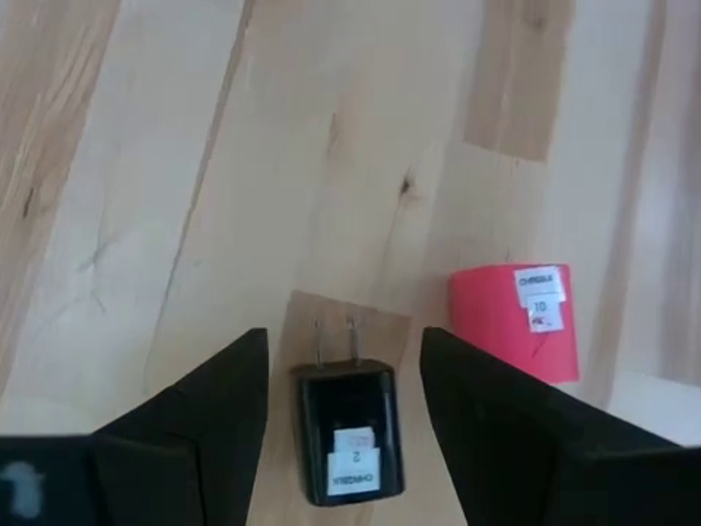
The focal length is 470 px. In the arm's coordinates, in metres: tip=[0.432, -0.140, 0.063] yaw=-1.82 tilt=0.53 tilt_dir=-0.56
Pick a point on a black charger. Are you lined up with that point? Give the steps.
Black charger: pixel (346, 431)
Where the gripper would land: (304, 347)
Error right in the image ≈ 0.008 m
Error up in the image ≈ -0.024 m
Image right, in the arm's axes = (cos(yaw), sin(yaw)) = (cos(-1.82), sin(-1.82)) = (-0.247, -0.969)
Image up, in the arm's axes = (-sin(yaw), cos(yaw)) = (0.969, -0.247)
Move = error right · image right + error up · image up = 0.008 · (-0.247, -0.969) + (-0.024) · (0.969, -0.247) = (-0.025, -0.002) m
New position = tip + move = (0.432, -0.140) + (-0.025, -0.002) = (0.407, -0.142) m
Length of the move = √((-0.025)² + (-0.002)²) = 0.025 m
Lined up (within 0.02 m)? 0.025 ≥ 0.02, so no
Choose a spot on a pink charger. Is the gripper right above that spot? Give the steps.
Pink charger: pixel (516, 317)
Where the gripper would land: (304, 347)
Error right in the image ≈ 0.063 m
Error up in the image ≈ 0.010 m
Image right, in the arm's axes = (cos(yaw), sin(yaw)) = (cos(-1.82), sin(-1.82)) = (-0.247, -0.969)
Image up, in the arm's axes = (-sin(yaw), cos(yaw)) = (0.969, -0.247)
Move = error right · image right + error up · image up = 0.063 · (-0.247, -0.969) + 0.010 · (0.969, -0.247) = (-0.006, -0.064) m
New position = tip + move = (0.432, -0.140) + (-0.006, -0.064) = (0.426, -0.204) m
Length of the move = √((-0.006)² + (-0.064)²) = 0.064 m
Lined up (within 0.02 m)? 0.064 ≥ 0.02, so no
